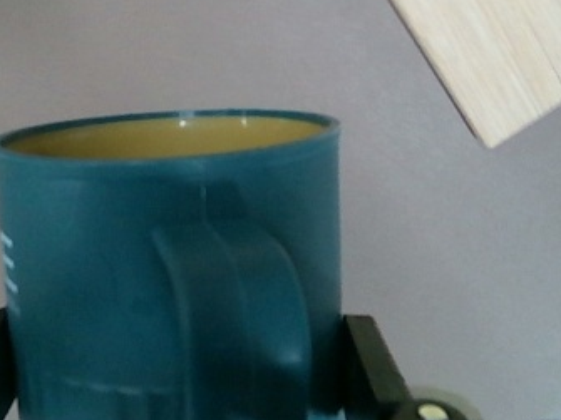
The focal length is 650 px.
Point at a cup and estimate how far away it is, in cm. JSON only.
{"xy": [169, 240], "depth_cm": 11.1}
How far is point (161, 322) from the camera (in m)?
0.112
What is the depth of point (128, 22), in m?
0.412
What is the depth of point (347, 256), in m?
0.490
